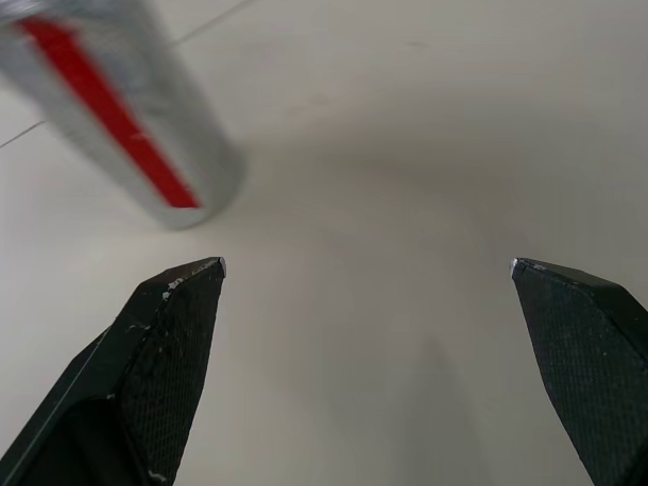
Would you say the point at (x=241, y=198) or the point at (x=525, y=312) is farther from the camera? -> The point at (x=241, y=198)
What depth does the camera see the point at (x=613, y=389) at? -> 6.5cm
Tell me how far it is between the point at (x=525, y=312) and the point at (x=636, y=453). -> 3.9cm
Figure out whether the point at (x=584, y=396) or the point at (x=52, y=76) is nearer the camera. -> The point at (x=584, y=396)
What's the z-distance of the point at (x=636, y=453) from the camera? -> 6.1cm
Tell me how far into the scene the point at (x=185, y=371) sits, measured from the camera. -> 7.4cm
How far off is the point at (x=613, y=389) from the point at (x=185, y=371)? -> 7.1cm
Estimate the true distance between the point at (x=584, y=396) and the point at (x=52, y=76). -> 16.2cm
